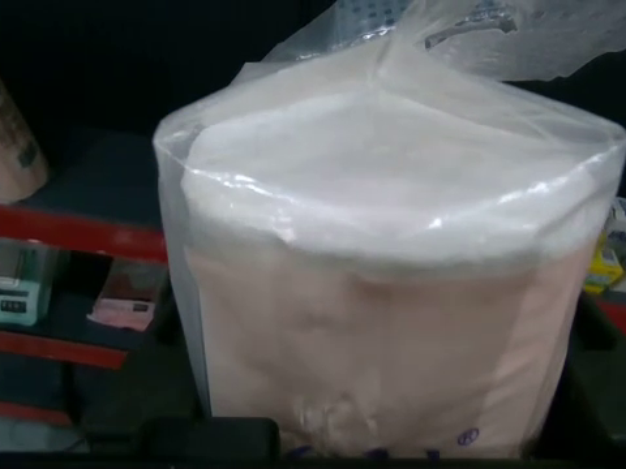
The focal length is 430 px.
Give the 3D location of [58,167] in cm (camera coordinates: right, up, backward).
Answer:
(-30.4, 8.1, -51.5)

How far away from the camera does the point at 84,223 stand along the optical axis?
0.481 metres

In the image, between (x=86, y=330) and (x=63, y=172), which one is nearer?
(x=63, y=172)

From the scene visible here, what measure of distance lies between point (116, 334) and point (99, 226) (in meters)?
0.427

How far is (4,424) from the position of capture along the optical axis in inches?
48.83

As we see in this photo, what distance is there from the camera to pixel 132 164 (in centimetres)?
52.5

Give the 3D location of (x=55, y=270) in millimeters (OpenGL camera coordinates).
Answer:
(-507, -71, -853)

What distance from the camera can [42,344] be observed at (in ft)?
2.692

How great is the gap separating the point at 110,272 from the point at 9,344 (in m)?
0.213

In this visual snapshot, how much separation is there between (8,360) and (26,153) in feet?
3.415

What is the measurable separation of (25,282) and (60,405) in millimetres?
574

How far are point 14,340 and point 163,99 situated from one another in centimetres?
60.5

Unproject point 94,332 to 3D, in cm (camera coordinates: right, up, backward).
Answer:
(-41.8, -19.0, -82.8)

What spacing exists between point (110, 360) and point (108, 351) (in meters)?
0.017

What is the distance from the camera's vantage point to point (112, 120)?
54.1cm

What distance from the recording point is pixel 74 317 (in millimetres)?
840

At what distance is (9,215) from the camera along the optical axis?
48.0cm

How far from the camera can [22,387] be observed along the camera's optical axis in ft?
4.002

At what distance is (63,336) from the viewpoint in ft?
2.680
